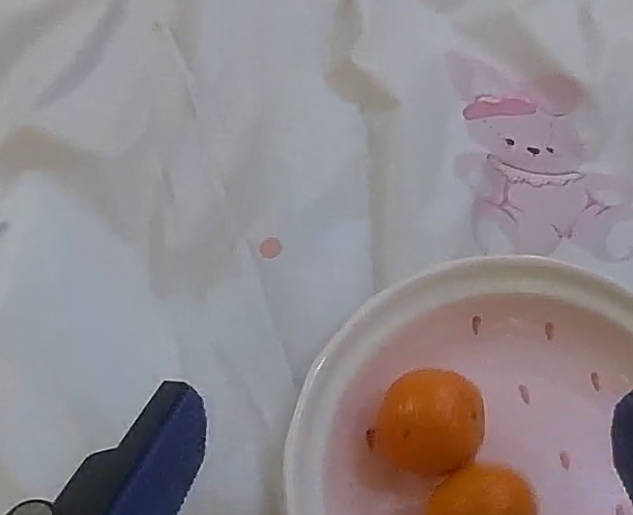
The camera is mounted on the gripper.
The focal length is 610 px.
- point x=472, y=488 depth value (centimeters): 20.3
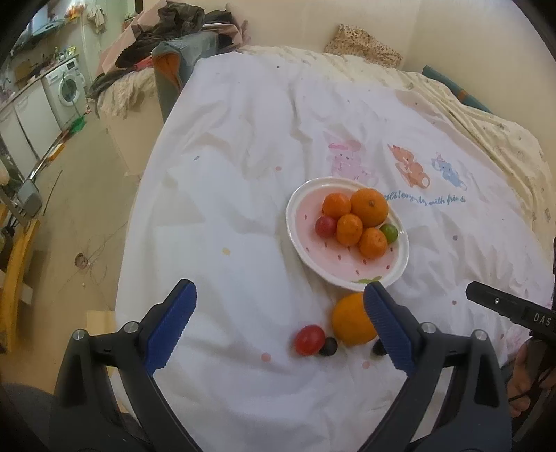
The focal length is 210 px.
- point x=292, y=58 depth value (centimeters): 70.8
